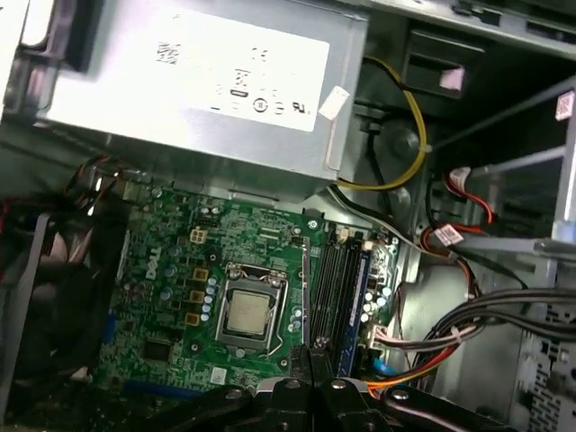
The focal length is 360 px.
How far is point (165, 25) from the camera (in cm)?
15.7
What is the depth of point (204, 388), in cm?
29.3
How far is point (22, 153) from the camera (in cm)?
17.5
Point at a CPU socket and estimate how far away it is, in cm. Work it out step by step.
Position in the image: (255, 290)
Opposite edges: (245, 349), (258, 267)
Apparent size = sqrt((258 - 245)^2 + (349 - 267)^2) = 83 px
Physical size ≈ 6.7 cm
Depth = focal length * physical size / apparent size = 360 * 6.7 / 83 = 29.1 cm
